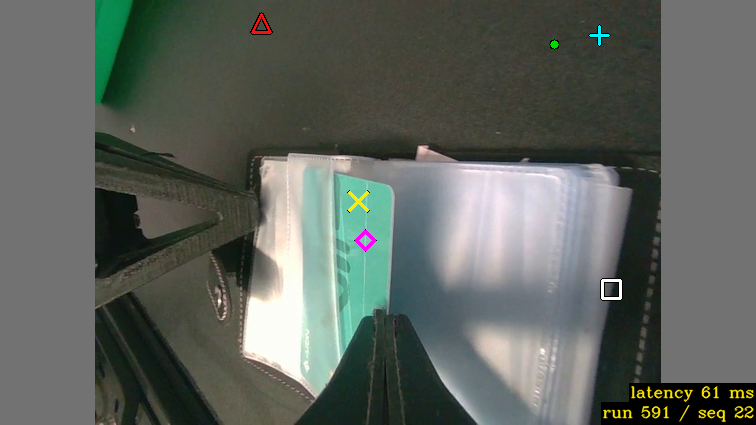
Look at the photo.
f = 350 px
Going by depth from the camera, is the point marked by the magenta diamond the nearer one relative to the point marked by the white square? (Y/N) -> N.
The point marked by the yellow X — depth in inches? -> 4.6 inches.
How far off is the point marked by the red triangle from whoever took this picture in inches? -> 6.5 inches.
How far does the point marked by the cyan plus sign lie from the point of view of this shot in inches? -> 3.4 inches.
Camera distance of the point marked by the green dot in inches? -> 3.6 inches.
